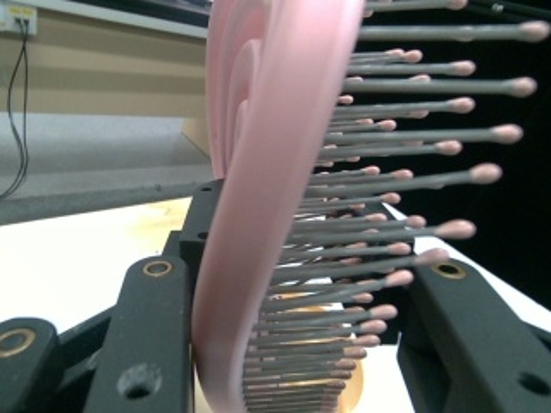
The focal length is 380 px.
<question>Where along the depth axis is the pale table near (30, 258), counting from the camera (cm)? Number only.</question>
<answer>31.0</answer>
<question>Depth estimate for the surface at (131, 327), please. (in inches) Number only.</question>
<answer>2.3</answer>
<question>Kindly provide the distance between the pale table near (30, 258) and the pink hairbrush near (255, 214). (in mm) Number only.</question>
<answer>336</answer>
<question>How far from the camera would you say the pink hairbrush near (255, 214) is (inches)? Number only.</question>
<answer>2.2</answer>
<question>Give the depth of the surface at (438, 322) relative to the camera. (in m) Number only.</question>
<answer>0.067</answer>
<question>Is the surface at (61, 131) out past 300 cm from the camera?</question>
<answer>nope</answer>
